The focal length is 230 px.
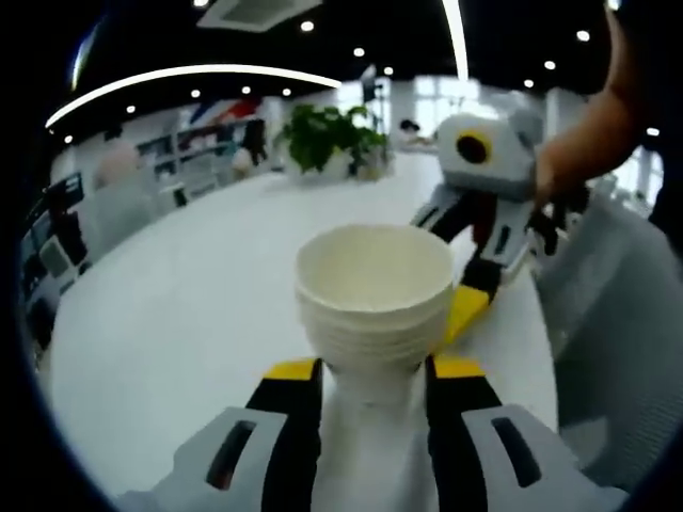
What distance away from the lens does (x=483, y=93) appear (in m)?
3.57

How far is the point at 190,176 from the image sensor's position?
203.1 cm

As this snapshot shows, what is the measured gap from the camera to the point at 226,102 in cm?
368.5

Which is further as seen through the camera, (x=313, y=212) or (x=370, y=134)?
(x=370, y=134)

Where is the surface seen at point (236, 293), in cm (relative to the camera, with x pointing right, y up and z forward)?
(-16.6, -4.1, 26.0)

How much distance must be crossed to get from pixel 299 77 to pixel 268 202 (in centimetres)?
495.6

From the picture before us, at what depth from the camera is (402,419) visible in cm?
13.3

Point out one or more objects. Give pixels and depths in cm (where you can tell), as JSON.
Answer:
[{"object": "small green potted plant", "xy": [326, 144], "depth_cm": 66.0}, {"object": "broad white tabletop", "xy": [181, 309], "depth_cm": 22.8}, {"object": "grey mesh-backed chair", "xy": [614, 331]}]

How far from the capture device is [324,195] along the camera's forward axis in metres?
0.63

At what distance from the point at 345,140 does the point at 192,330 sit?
69.9 cm

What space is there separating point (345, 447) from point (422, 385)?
0.250ft

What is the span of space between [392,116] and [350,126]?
511.7 cm

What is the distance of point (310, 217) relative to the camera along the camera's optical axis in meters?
0.48

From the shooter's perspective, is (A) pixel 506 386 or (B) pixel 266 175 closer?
(A) pixel 506 386

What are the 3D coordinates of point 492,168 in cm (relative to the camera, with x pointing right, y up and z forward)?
(9.1, 6.7, 13.4)

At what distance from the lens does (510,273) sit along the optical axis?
4.95 inches

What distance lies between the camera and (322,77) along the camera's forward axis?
4.06 metres

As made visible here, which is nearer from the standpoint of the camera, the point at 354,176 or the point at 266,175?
the point at 354,176
